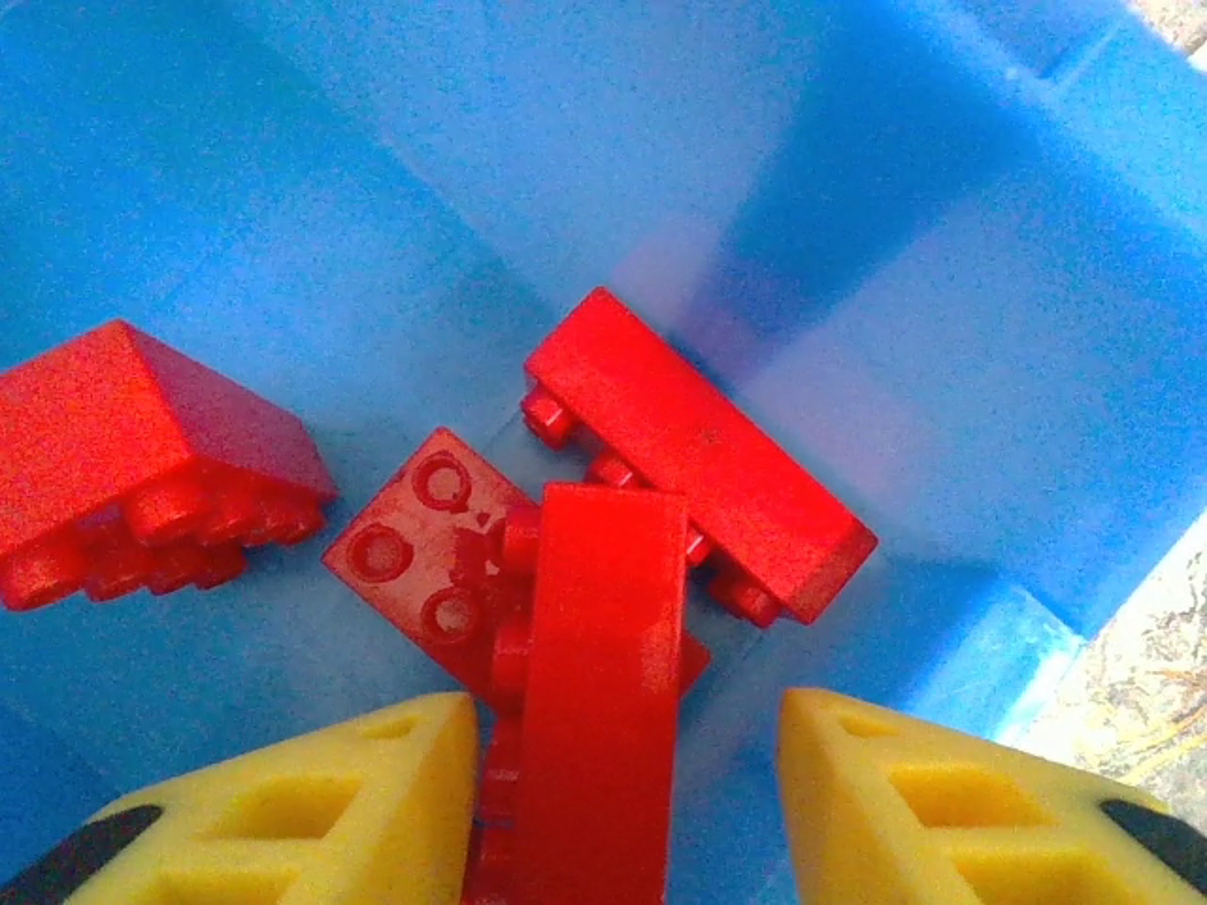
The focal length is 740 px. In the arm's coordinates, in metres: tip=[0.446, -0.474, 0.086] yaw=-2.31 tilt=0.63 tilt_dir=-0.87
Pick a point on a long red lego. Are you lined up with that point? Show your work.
Long red lego: pixel (600, 643)
Spot straight below the gripper: (623, 731)
Offset right in the image: about -0.003 m
Offset up in the image: about 0.012 m
Image right, in the arm's axes = (cos(yaw), sin(yaw)) = (cos(-2.31), sin(-2.31)) = (-0.674, -0.739)
Image up, in the arm's axes = (-sin(yaw), cos(yaw)) = (0.739, -0.674)
Move = offset right * image right + offset up * image up = -0.003 * (-0.674, -0.739) + 0.012 * (0.739, -0.674) = (0.011, -0.006) m
Goal = tip + move = (0.446, -0.474) + (0.011, -0.006) = (0.457, -0.480) m
Distance to move = sqrt(0.011^2 + (-0.006)^2) = 0.013 m
Lined up (within 0.02 m)? 0.013 < 0.02, so yes
